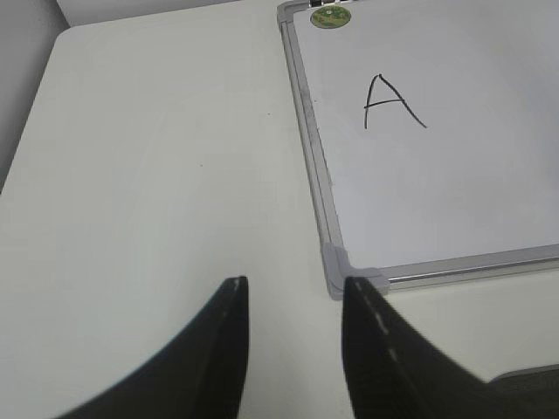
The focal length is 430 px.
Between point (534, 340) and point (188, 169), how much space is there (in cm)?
33.2

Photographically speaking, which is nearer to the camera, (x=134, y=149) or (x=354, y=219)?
(x=354, y=219)

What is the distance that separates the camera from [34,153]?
0.48 meters

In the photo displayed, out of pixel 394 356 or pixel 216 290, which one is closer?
pixel 394 356

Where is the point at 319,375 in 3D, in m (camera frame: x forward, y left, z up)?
(0.307, -0.028, -0.129)

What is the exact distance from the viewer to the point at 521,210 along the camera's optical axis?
37.0 centimetres

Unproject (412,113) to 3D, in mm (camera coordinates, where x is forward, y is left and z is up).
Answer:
(453, -140, 85)

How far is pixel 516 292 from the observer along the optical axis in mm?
330

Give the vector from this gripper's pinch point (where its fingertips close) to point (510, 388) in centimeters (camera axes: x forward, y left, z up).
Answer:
(16.7, -15.1, -9.7)

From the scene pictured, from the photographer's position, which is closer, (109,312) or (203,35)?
(109,312)

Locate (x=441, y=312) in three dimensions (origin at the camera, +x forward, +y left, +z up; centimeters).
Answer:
(32.7, -12.2, -8.8)

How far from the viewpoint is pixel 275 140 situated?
454mm

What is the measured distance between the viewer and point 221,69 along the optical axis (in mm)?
540

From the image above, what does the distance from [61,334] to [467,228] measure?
343 millimetres

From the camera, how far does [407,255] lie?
355 millimetres

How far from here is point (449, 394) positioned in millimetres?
67

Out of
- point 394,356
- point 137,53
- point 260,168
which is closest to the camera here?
point 394,356

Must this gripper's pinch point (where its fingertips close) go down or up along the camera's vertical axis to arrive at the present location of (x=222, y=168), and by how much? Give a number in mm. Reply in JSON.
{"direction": "up", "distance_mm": 58}

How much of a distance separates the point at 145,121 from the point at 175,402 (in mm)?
465

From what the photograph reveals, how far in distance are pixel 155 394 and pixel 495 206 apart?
14.58 inches

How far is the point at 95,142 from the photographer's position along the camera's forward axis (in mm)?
480

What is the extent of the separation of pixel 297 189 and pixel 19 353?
10.46 inches

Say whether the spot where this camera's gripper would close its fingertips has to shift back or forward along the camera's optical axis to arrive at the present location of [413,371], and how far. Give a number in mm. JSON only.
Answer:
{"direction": "back", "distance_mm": 46}

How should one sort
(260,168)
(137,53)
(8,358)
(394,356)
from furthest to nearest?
1. (137,53)
2. (260,168)
3. (8,358)
4. (394,356)

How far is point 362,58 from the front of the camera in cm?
51.9

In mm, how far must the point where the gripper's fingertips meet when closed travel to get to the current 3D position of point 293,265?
244

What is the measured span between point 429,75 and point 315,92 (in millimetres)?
129
